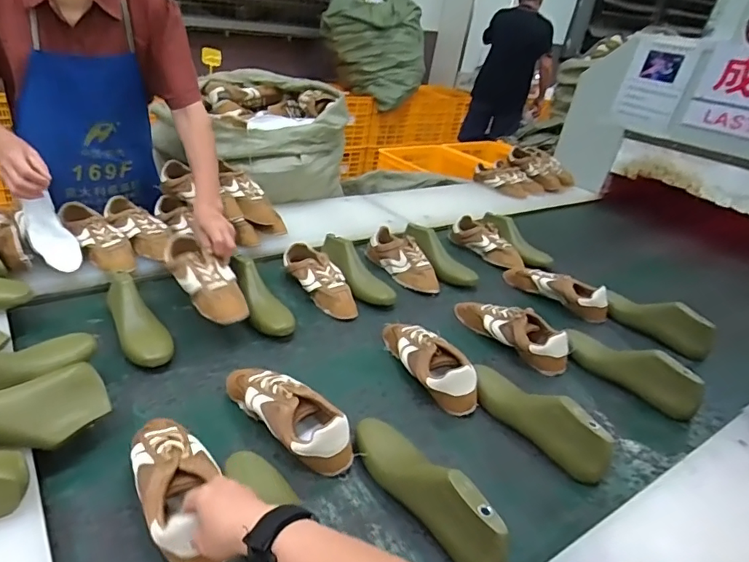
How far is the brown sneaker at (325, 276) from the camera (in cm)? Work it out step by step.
Edge pixels: (291, 244), (353, 319)
True size across the line of sight: about 21.4 cm
Size in pixels = sqrt((353 - 291)^2 + (319 - 244)^2) = 97 px
Focal length: about 500 px
Depth = focal length * true size / size in pixels = 500 * 21.4 / 97 = 110.3 cm
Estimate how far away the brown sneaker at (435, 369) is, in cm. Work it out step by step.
Edge pixels: (389, 323), (472, 413)
True size across the line of sight: about 21.6 cm
Size in pixels = sqrt((472 - 389)^2 + (413 - 323)^2) = 122 px
Depth = focal length * true size / size in pixels = 500 * 21.6 / 122 = 88.5 cm
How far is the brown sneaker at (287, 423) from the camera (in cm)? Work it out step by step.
Edge pixels: (234, 370), (348, 468)
True size across the line of sight: about 22.4 cm
Size in pixels = sqrt((348 - 234)^2 + (468 - 370)^2) = 150 px
Depth = focal length * true size / size in pixels = 500 * 22.4 / 150 = 74.7 cm
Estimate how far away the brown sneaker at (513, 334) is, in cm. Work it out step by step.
Edge pixels: (457, 303), (565, 370)
True size across the line of sight: about 25.8 cm
Size in pixels = sqrt((565 - 457)^2 + (370 - 303)^2) = 127 px
Depth = focal length * true size / size in pixels = 500 * 25.8 / 127 = 101.6 cm
